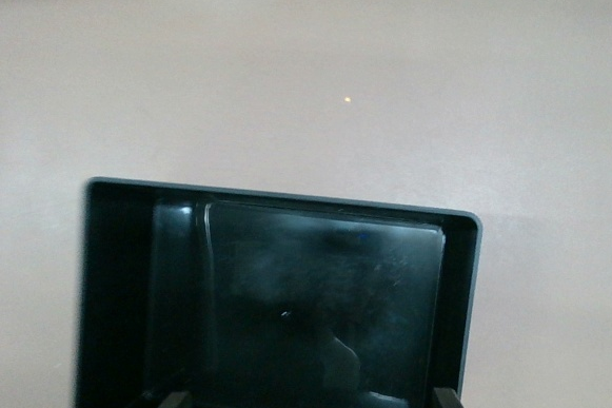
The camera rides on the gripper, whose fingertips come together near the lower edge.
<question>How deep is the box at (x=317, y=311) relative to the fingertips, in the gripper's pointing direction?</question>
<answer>About 25.2 cm.</answer>
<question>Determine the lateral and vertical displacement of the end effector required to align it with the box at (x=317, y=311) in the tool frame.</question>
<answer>0.9 cm left, 3.4 cm down.</answer>
